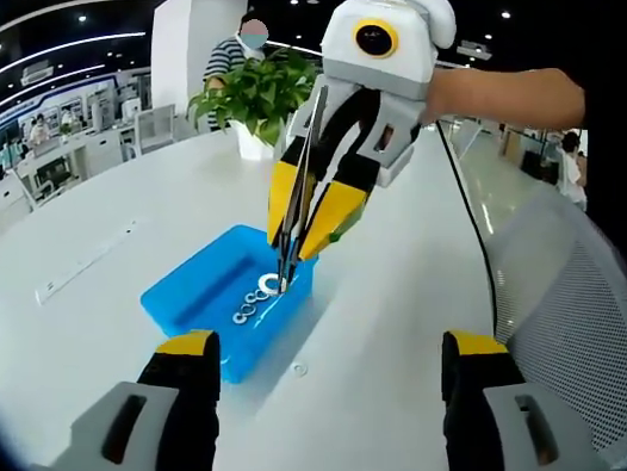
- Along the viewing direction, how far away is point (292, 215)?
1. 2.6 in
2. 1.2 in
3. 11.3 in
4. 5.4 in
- 4. 5.4 in
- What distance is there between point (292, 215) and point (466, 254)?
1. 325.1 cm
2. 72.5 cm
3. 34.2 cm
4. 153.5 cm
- 3. 34.2 cm
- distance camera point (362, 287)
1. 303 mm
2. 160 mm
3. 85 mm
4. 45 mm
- 1. 303 mm
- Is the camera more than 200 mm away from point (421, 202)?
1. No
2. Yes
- 2. Yes
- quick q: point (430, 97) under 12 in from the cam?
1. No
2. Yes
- 2. Yes
